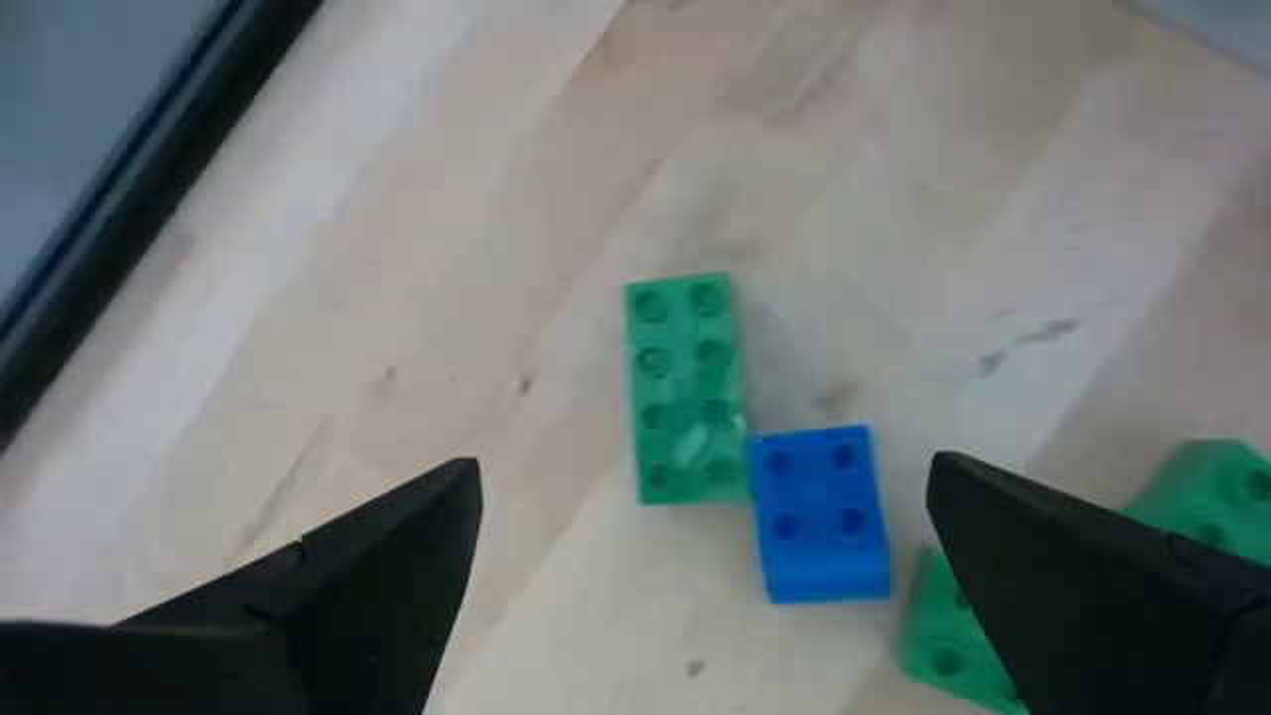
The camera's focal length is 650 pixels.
Not the length, the width: how wide is the blue brick?

3.1 centimeters

Need depth of the blue brick from the camera.

16.2 centimeters

